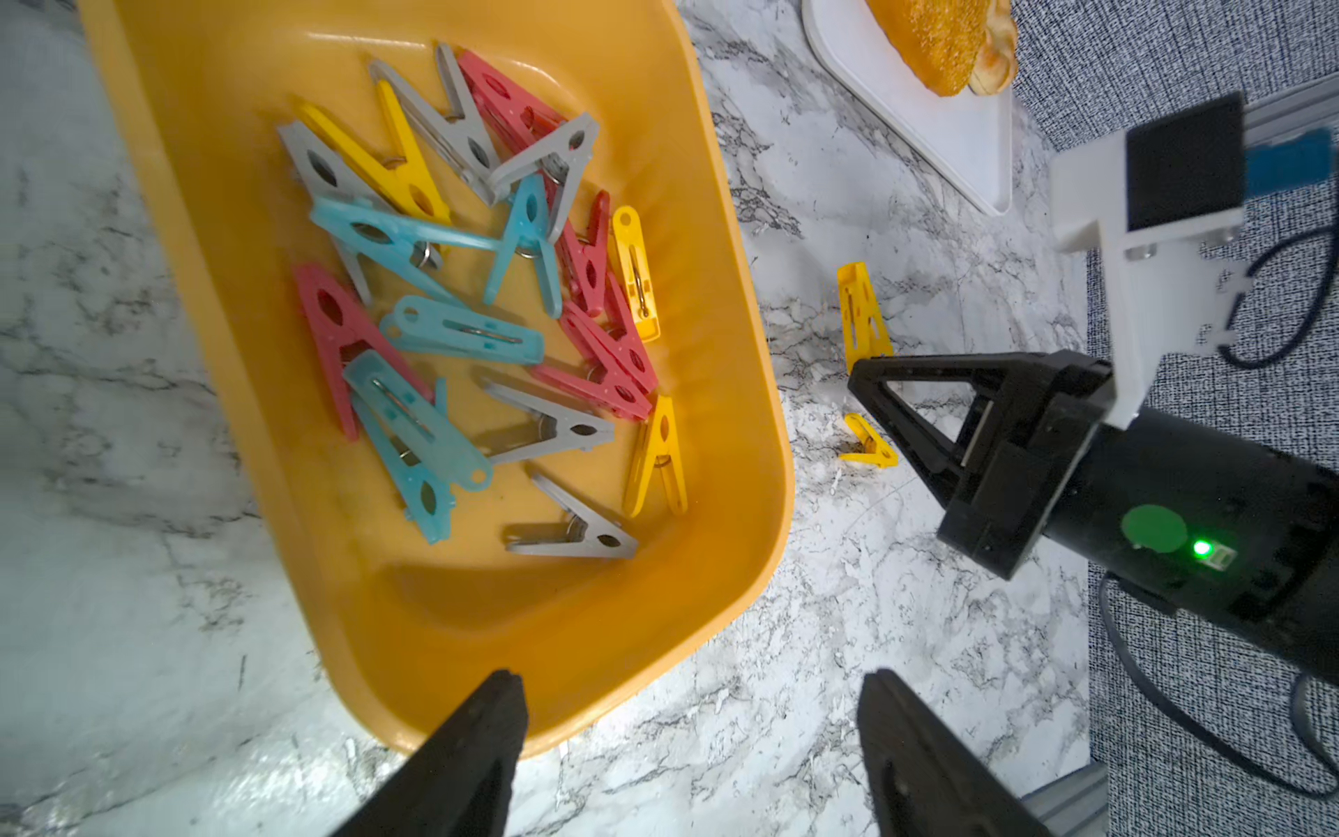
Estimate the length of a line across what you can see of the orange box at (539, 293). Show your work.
Real size ≈ 16.3 cm
Edges: (224, 407), (736, 223)
Size in pixels = √((736 − 224)² + (407 − 223)²) = 544 px
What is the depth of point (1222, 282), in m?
0.150
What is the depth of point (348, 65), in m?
0.166
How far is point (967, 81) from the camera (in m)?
0.404
